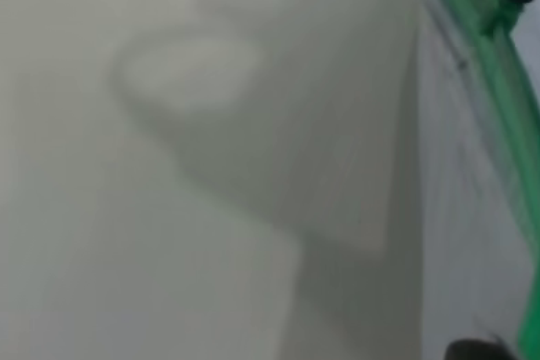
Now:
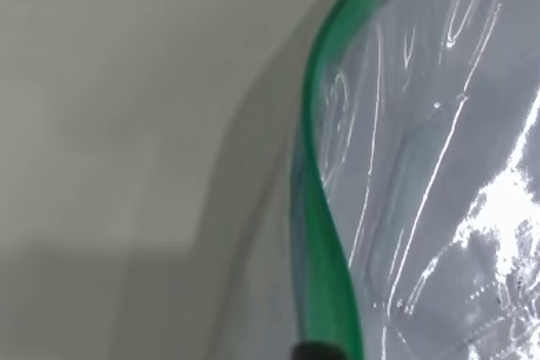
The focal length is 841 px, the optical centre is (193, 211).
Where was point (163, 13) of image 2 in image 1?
[59, 359]
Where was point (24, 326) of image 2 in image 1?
out of view
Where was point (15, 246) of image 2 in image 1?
out of view
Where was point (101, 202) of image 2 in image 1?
out of view
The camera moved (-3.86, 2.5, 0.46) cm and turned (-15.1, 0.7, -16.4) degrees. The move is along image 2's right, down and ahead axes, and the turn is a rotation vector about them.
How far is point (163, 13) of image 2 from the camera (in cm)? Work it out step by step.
Same point in image 1: (59, 359)
Lens distortion: small
Corrected for the turn = (59, 359) rotated by (15.1, -0.7, 16.4) degrees = (45, 94)
Parallax in x = 45 - 163 = -118 px
Pixels from centre = 45 - 193 = -148 px
Depth = (focal length * move right - pixels from centre * move ahead) / parallax = (841 * (-3.86) - (-148) * 0.46) / (-118) = (-3246.26 - (-68.08)) / (-118) = -3178.18 / (-118) = 26.9 cm
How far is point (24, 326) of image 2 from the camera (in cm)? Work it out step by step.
Same point in image 1: out of view, so can't triangulate
Depth ≈ 25.7 cm
